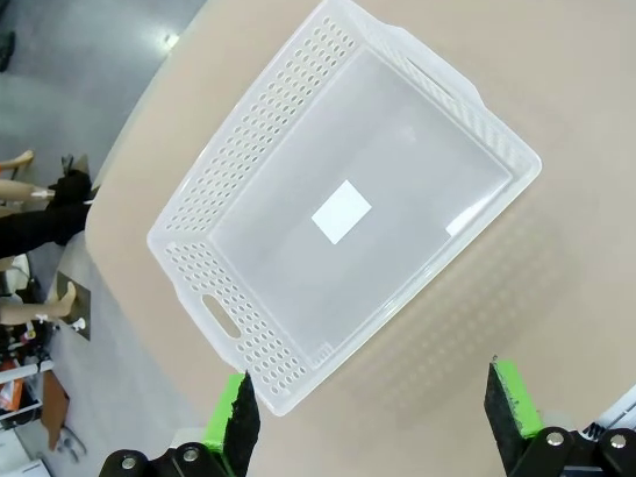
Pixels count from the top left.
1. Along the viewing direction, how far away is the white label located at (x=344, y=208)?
The camera is 378 millimetres from the white label located at (x=344, y=208).
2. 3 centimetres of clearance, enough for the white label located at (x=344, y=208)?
no
